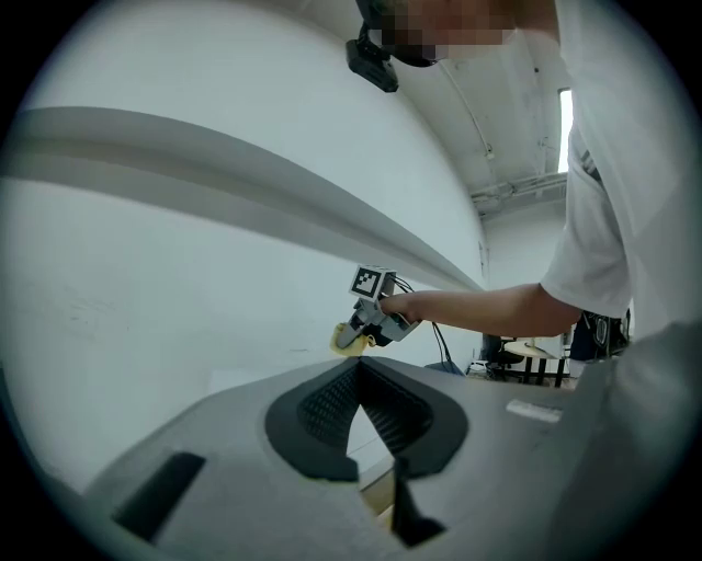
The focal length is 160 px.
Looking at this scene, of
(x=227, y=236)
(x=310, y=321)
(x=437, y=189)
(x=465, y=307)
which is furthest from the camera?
(x=437, y=189)

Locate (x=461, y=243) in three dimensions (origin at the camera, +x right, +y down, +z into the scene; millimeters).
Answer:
(909, -299, 1232)

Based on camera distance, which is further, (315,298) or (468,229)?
(468,229)

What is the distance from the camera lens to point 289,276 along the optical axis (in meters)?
0.496

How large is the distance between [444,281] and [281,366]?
4.287 ft

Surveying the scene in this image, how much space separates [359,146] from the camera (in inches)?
20.87

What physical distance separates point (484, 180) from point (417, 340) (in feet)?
8.124

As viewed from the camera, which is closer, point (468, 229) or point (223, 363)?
point (223, 363)

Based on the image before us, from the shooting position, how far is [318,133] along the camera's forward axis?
0.418m

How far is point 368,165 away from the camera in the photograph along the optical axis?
55.1cm

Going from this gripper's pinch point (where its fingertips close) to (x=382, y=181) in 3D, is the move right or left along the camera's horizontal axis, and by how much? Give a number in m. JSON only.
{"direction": "right", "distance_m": 0.108}

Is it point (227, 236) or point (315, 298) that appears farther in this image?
point (315, 298)

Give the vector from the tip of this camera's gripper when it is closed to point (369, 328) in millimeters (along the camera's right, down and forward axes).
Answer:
(25, 46, 217)

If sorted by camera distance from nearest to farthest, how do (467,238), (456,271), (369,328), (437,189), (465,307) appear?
(465,307), (369,328), (437,189), (456,271), (467,238)

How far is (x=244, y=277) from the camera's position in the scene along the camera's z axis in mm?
412

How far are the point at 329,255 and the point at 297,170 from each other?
0.301 m

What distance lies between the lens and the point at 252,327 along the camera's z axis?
0.416 meters

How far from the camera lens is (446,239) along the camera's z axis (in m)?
0.999

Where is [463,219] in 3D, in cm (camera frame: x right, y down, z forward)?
(106.5, -57.7, 137.6)

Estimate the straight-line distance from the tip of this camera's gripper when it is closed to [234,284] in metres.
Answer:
0.438

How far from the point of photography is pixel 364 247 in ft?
2.332

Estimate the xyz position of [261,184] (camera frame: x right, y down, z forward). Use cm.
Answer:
(-28.2, -29.4, 43.4)

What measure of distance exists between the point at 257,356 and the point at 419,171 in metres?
1.186

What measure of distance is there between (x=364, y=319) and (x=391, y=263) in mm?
555

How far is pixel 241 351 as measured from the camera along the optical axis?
387 mm

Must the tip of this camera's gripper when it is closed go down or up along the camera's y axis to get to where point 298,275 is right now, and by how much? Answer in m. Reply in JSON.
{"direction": "up", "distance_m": 0.066}

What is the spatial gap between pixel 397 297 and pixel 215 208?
20.71 inches
